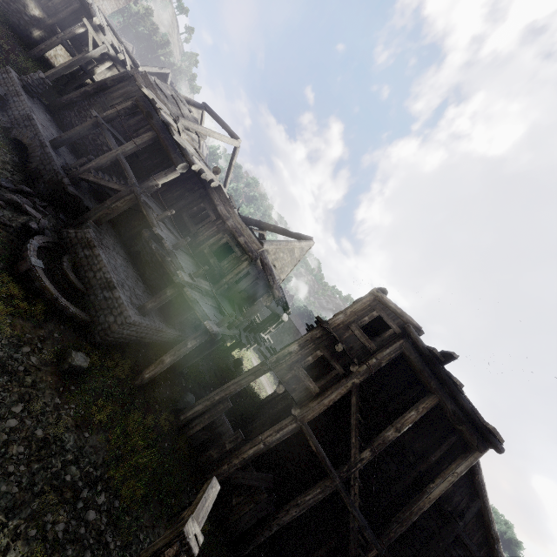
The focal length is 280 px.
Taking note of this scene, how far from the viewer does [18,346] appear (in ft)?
24.6

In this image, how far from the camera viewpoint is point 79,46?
20.4 metres

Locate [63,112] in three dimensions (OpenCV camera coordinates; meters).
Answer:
(-12.67, -9.79, 16.45)

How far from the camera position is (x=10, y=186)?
10656mm

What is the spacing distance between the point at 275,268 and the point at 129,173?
29.3 ft

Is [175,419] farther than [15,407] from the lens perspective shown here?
Yes

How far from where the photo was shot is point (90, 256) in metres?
10.5

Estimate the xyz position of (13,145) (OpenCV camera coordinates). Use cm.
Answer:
(-1204, -603, 1266)

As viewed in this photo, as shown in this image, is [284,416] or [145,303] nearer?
[145,303]

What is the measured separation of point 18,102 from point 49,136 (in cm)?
194

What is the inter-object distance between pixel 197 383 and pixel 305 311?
56.0m

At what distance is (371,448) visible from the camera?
1009 centimetres

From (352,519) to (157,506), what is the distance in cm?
649

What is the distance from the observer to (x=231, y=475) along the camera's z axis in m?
9.96

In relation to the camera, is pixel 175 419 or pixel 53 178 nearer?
pixel 175 419

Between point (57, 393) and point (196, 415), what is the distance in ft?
15.5

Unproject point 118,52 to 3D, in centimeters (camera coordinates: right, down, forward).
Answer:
(-1164, -1646, 2030)

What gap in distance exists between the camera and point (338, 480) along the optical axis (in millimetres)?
9828

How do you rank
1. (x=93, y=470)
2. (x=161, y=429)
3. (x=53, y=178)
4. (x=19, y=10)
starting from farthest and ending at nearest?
(x=19, y=10)
(x=53, y=178)
(x=161, y=429)
(x=93, y=470)

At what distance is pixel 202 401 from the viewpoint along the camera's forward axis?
10695mm

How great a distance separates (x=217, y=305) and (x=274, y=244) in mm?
4179

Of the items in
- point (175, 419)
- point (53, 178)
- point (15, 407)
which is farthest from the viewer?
point (53, 178)

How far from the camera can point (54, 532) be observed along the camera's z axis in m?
5.86
